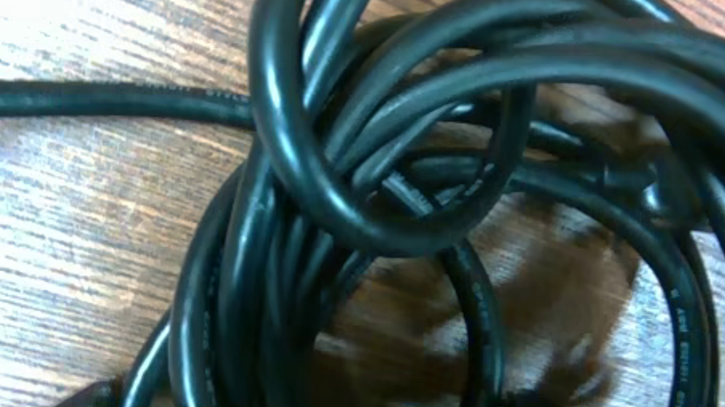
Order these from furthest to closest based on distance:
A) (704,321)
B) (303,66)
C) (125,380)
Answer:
1. (704,321)
2. (125,380)
3. (303,66)

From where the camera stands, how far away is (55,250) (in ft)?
0.287

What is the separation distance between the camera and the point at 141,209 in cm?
9.1

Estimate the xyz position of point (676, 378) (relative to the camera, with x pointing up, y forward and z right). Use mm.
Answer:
(-37, 111, 65)

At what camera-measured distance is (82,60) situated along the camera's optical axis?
3.34 inches

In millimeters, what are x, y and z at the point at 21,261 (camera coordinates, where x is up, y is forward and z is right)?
(-10, 86, -60)

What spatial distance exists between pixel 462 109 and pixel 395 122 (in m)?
0.023

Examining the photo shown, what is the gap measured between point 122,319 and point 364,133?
0.189 ft

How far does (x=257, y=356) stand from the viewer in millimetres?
76

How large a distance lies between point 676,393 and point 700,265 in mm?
27

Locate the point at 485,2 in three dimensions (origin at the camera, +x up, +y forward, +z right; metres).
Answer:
(0.029, 0.077, 0.017)

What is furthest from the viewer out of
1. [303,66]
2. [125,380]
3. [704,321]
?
[704,321]

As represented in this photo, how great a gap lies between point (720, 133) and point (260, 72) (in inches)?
2.73

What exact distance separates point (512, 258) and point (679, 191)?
3.3 cm

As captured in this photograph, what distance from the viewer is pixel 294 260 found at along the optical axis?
0.252ft

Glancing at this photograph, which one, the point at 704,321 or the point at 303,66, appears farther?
the point at 704,321

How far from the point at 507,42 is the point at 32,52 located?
0.075 metres

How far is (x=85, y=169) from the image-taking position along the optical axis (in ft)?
0.286

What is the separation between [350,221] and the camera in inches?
2.59

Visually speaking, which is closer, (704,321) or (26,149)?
(26,149)

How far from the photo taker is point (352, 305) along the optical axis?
0.104 m

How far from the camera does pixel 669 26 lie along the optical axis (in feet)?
0.265

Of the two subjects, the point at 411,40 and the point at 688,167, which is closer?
the point at 411,40
